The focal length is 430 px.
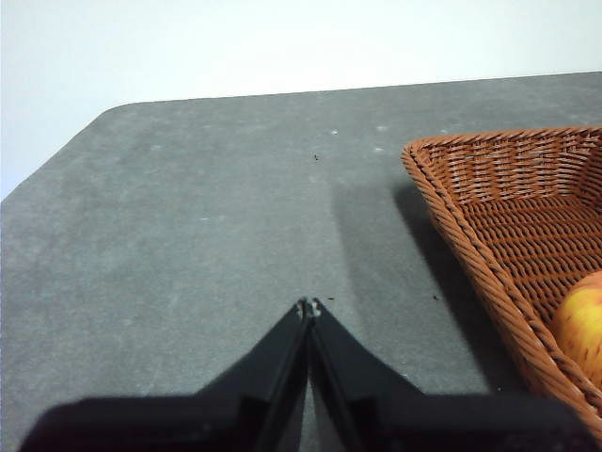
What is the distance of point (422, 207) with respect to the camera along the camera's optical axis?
40.0 centimetres

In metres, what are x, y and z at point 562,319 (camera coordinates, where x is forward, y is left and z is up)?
(0.194, -0.115, -0.042)

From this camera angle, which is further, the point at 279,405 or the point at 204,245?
the point at 204,245

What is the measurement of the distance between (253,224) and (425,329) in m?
0.183

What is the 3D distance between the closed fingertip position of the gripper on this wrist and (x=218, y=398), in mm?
68

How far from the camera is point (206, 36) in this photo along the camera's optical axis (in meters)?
0.684

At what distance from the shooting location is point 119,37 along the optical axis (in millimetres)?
675

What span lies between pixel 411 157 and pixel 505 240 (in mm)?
97

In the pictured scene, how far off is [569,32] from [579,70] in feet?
0.243

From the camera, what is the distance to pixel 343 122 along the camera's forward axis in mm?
602

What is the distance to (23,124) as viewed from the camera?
2.395ft

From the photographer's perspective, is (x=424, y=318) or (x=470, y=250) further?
(x=424, y=318)

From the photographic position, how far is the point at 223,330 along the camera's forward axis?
28.3cm

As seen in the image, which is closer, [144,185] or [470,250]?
[470,250]

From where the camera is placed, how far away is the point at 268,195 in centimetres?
43.6

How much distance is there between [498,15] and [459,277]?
1.884ft

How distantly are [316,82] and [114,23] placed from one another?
32.9 centimetres

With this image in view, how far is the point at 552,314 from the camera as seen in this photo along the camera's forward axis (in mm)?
263

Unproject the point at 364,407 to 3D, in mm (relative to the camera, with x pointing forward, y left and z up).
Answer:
(63, -8, -27)

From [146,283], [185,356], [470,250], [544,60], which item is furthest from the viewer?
[544,60]

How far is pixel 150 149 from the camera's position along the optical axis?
0.557m

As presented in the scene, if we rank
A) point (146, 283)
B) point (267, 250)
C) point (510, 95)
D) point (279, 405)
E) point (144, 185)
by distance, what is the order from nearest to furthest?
point (279, 405)
point (146, 283)
point (267, 250)
point (144, 185)
point (510, 95)

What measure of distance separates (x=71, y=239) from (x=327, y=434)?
0.363 m

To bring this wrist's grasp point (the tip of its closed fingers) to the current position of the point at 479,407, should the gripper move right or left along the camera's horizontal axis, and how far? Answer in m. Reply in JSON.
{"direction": "right", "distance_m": 0.021}

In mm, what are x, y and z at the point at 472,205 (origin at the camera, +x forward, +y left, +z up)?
(379, -145, 18)

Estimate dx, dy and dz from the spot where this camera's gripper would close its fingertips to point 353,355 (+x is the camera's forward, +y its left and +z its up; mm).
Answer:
(-29, -9, 1)

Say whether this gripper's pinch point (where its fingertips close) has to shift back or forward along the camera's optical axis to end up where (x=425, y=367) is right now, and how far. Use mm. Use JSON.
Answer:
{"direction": "forward", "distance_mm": 127}
